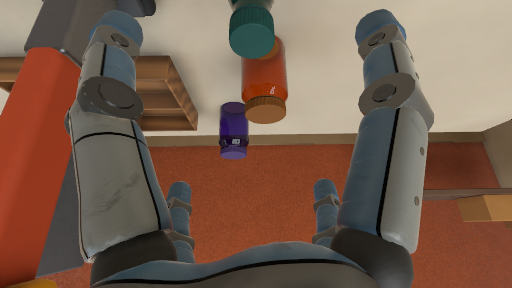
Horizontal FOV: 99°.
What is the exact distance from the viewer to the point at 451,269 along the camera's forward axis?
230.5cm

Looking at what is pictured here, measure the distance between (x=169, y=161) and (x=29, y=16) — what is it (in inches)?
98.63

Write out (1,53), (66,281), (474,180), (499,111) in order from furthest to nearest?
(474,180) → (66,281) → (499,111) → (1,53)

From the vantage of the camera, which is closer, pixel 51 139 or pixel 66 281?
pixel 51 139

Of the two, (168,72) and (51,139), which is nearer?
(51,139)

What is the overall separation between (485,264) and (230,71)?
343.0 centimetres

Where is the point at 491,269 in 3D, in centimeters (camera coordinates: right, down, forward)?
(248.0, 132.2, 231.0)

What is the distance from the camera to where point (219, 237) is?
2.388 metres

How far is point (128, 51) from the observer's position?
0.075 metres

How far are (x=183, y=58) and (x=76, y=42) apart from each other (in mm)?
218

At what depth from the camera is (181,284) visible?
0.116 feet

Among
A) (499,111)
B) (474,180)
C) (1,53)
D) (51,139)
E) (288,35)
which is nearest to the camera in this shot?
(51,139)

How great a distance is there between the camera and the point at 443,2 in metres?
0.307

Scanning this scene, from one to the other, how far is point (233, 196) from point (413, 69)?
8.444 feet

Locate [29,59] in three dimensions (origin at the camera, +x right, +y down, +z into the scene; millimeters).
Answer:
(-181, -67, 175)

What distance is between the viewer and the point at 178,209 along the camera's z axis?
132 millimetres

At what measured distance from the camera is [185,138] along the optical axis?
8.958 feet

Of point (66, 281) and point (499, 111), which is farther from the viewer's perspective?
point (66, 281)

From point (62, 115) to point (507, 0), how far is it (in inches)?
21.81

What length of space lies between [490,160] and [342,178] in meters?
1.887

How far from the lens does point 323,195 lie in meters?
0.144

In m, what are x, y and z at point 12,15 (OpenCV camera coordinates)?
(-0.347, -0.183, 0.312)

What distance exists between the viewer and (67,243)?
2000 mm
